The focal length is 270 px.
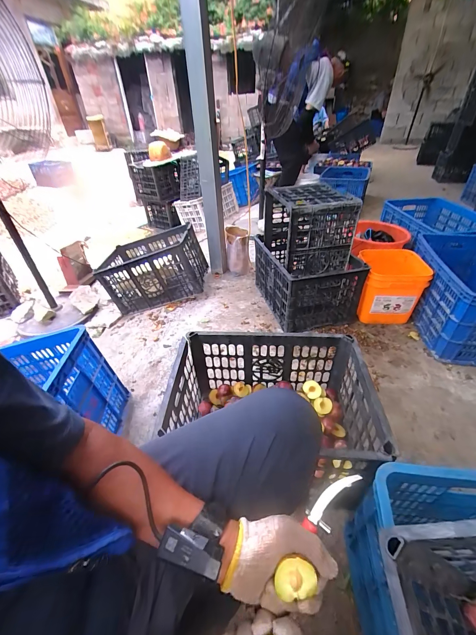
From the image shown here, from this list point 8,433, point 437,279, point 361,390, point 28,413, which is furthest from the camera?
point 437,279

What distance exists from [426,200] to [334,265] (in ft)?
3.153

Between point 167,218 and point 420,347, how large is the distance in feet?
7.735

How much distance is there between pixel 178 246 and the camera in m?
1.328

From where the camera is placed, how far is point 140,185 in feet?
8.238

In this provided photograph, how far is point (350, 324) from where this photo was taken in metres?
1.227

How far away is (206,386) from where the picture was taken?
907 mm

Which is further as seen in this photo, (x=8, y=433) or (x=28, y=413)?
(x=28, y=413)

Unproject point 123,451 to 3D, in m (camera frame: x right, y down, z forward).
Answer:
(-0.153, 0.179, 0.364)

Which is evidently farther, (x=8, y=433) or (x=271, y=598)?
(x=271, y=598)

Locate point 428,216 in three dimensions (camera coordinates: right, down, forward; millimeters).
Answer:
(1164, -618, 1659)

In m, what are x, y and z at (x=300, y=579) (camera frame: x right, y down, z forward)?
(0.067, 0.284, 0.294)

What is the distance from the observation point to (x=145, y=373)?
1.051 meters

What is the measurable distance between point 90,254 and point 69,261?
0.438m

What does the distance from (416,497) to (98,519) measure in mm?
561

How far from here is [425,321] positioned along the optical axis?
114.1 centimetres

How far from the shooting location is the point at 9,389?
252 mm

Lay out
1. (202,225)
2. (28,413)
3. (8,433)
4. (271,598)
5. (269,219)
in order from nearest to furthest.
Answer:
(8,433) → (28,413) → (271,598) → (269,219) → (202,225)

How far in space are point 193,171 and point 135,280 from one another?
135.7 centimetres

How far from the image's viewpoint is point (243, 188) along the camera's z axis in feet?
8.507

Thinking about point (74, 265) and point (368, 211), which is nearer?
point (74, 265)

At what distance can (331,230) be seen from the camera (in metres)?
1.086

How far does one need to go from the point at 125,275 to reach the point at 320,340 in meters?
1.020
